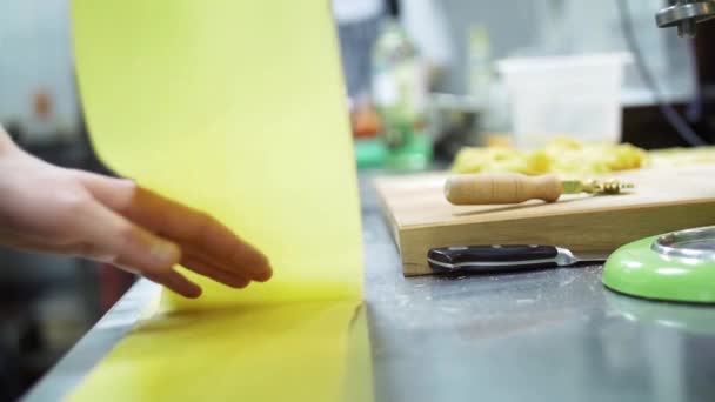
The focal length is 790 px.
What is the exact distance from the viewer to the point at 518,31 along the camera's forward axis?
8.56 ft

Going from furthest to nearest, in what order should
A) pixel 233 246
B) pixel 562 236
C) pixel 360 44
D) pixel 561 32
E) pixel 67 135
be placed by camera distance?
pixel 360 44 → pixel 67 135 → pixel 561 32 → pixel 562 236 → pixel 233 246

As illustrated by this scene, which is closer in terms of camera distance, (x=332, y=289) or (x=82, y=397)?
(x=82, y=397)

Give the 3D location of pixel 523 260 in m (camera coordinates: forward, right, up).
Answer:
(0.71, 0.15, -0.05)

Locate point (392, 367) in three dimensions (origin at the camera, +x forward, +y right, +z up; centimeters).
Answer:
(49, 2, -10)

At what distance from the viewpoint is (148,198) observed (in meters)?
0.59

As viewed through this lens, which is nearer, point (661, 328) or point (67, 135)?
point (661, 328)

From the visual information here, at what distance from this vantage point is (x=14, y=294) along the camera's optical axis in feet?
9.34

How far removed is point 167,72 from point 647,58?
57.3 inches

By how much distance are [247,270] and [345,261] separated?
0.28ft

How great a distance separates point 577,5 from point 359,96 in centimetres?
127

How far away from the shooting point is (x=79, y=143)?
2.68 meters

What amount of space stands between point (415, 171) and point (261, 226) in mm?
1307

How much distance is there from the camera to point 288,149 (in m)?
0.65

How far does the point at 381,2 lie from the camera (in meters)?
3.35

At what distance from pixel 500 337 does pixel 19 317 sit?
2.51 metres

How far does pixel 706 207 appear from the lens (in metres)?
0.73

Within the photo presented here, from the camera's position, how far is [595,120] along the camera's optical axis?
1445mm

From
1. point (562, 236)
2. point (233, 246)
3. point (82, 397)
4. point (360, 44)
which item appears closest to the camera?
point (82, 397)

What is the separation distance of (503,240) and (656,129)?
1.04 m

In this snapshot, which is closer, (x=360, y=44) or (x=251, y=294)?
(x=251, y=294)

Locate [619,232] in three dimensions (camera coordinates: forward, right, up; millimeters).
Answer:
(732, 244, -29)

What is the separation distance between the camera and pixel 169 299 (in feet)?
2.31
